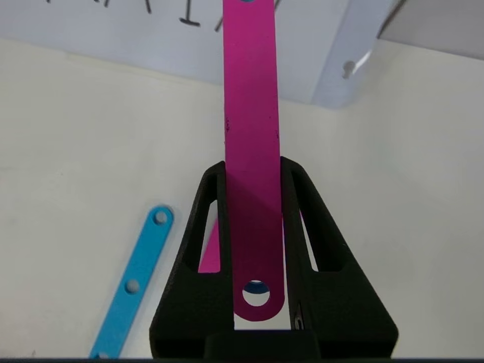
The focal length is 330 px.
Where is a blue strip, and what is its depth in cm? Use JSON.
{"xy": [131, 289], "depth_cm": 23.3}
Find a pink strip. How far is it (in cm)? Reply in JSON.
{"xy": [252, 142], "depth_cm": 11.6}
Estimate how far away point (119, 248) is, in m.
0.24
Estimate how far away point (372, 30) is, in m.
0.23
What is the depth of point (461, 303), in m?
0.24
